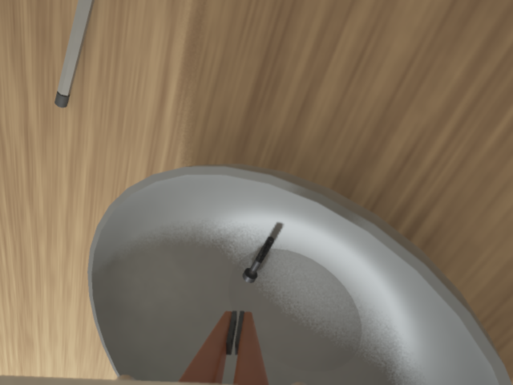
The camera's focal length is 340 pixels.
**Question:** how far r the fingers from the bolt seen at (252, 271)
a: 50 mm
b: 34 mm
**Answer:** a: 50 mm

**Question:** how far r the fingers from the pencil seen at (74, 51)
a: 99 mm
b: 300 mm
c: 173 mm
**Answer:** c: 173 mm

**Question:** how far r the fingers from the bowl seen at (297, 294)
a: 28 mm
b: 57 mm
**Answer:** b: 57 mm

**Question:** how far r the fingers from pixel (41, 145)
a: 210 mm
b: 347 mm
**Answer:** a: 210 mm

**Question:** how far r the fingers from pixel (20, 120)
a: 231 mm
b: 151 mm
**Answer:** a: 231 mm

**Question:** how far r the fingers from pixel (12, 314)
a: 197 mm
b: 383 mm
**Answer:** b: 383 mm

